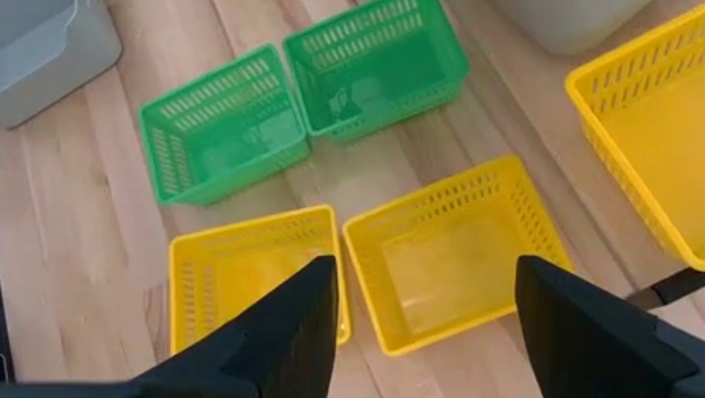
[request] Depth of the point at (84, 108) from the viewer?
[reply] 61.6 cm
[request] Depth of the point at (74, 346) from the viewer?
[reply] 52.1 cm
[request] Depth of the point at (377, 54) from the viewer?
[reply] 52.4 cm
